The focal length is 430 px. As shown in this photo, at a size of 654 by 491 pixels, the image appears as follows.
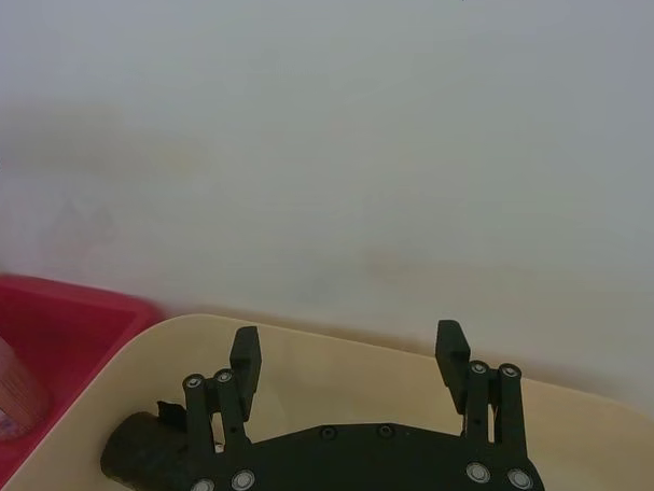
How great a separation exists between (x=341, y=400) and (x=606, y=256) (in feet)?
0.64

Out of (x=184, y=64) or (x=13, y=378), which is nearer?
(x=184, y=64)

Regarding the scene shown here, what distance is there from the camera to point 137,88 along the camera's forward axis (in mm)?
217

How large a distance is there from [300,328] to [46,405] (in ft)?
0.72

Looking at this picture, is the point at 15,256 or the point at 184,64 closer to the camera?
the point at 184,64

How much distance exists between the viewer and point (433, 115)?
7.17 inches

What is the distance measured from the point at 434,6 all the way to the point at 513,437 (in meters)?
0.15

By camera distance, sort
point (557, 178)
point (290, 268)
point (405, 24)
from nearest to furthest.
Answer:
point (405, 24), point (557, 178), point (290, 268)

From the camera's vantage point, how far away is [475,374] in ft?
0.48

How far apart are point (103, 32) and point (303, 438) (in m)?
0.20

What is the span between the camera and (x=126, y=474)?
278 millimetres

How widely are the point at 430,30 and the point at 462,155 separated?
55 millimetres

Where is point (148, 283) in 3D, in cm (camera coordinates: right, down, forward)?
(-14.0, 3.0, 33.1)

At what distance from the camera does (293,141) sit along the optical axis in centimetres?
21.1

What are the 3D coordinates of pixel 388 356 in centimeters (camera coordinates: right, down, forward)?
(4.0, 7.2, 27.4)

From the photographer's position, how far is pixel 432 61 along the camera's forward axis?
16.8 cm

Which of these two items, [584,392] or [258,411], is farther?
[258,411]

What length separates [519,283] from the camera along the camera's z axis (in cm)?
22.6

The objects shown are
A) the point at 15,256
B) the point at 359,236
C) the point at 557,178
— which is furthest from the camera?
the point at 15,256

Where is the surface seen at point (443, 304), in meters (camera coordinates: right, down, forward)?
(0.069, 0.035, 0.252)

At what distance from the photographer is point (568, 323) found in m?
0.23

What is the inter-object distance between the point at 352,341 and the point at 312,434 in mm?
172

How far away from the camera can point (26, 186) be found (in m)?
0.29
